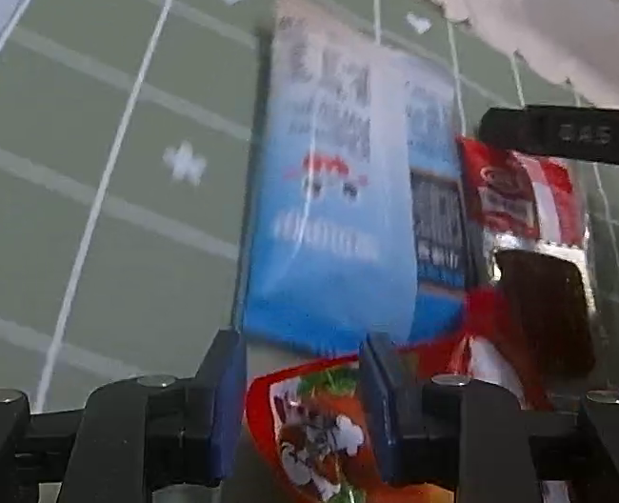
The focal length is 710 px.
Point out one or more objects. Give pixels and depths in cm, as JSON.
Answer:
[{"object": "orange-red snack bag", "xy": [323, 436], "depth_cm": 15.3}, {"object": "red snack packet", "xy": [523, 205], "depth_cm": 27.9}]

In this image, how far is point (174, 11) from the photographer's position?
25.6cm

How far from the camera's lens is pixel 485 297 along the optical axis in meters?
0.24

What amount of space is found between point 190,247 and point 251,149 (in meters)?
0.05

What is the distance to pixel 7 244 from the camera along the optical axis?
0.18m

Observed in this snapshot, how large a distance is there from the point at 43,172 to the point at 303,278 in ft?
0.27

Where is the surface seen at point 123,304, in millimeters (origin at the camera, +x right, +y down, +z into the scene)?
(-50, 15, 187)

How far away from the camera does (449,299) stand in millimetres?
233

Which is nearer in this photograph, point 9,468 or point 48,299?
point 9,468

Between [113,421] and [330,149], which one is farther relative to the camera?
[330,149]

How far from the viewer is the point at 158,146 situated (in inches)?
8.66

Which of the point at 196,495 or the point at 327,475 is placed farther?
the point at 196,495

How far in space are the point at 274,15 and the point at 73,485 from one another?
9.68 inches

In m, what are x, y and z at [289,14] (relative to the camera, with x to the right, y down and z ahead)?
(-0.008, -0.092, 0.269)

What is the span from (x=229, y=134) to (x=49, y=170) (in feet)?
0.22

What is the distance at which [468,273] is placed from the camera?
244 mm

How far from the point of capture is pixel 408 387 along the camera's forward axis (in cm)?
11.2

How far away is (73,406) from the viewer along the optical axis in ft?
0.54
